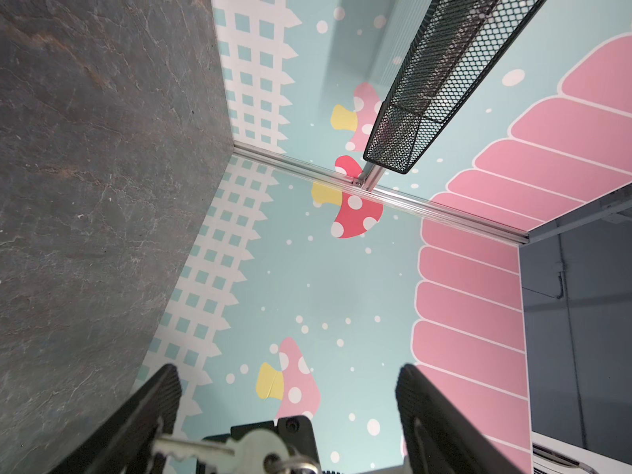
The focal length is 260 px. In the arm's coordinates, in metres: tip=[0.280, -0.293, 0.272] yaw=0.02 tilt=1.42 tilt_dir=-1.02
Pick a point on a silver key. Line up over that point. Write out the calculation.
Silver key: pixel (197, 449)
Where the gripper would land: left of the image
Offset right in the image ≈ -0.016 m, ignoring height (the point only appears right of the landing spot because of the viewpoint)
Offset up in the image ≈ 0.017 m
Image right, in the arm's axes = (cos(yaw), sin(yaw)) = (cos(0.02), sin(0.02)) = (1.000, 0.020)
Image up, in the arm's axes = (-sin(yaw), cos(yaw)) = (-0.020, 1.000)
Move = offset right * image right + offset up * image up = -0.016 * (1.000, 0.020) + 0.017 * (-0.020, 1.000) = (-0.016, 0.017) m
Goal = tip + move = (0.280, -0.293) + (-0.016, 0.017) = (0.264, -0.276) m
Distance to move = sqrt((-0.016)^2 + 0.017^2) = 0.023 m
Already lined up (within 0.02 m)? 0.023 >= 0.02, so no
